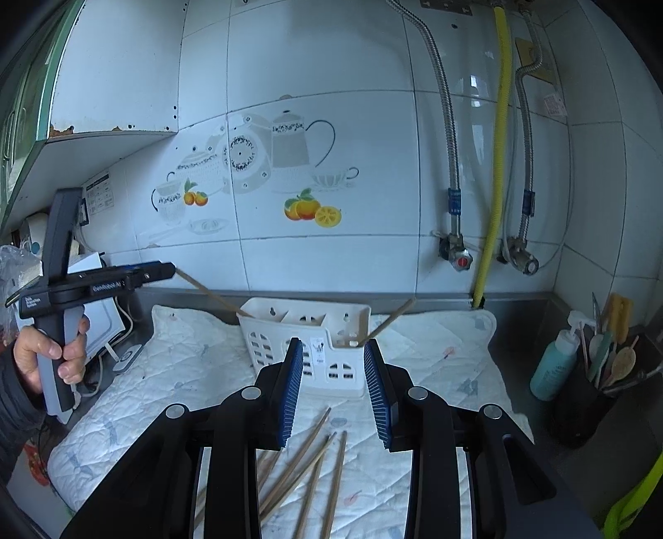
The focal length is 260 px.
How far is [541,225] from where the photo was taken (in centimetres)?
35.4

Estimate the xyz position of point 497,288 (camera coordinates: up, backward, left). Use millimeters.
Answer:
(-13, -421, -324)

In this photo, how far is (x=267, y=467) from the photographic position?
0.265 m

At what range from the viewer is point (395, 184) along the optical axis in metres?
0.387

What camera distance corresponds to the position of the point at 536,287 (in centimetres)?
40.2

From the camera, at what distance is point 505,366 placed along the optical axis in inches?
15.53

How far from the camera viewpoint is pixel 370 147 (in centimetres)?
36.8

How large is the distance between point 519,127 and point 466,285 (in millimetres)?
324

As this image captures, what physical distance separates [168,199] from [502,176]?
637mm

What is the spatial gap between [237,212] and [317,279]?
0.200 m

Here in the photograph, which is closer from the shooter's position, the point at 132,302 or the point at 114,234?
the point at 114,234

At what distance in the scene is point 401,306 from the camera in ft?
1.471

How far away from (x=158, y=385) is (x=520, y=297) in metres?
0.736

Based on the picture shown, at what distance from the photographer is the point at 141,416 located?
31.5 cm

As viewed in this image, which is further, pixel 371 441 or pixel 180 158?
pixel 180 158

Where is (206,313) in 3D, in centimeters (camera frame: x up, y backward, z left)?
(-6.9, -51.5, 27.5)

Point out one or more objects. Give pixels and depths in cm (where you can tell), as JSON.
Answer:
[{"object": "wooden chopstick", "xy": [209, 292], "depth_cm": 51.9}, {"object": "caddy", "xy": [307, 344]}, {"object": "teal spray bottle", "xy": [555, 361]}, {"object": "tiled wall", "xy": [332, 104], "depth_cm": 34.5}, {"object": "dark holder", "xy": [589, 394]}, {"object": "mat", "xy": [435, 357], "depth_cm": 44.2}]
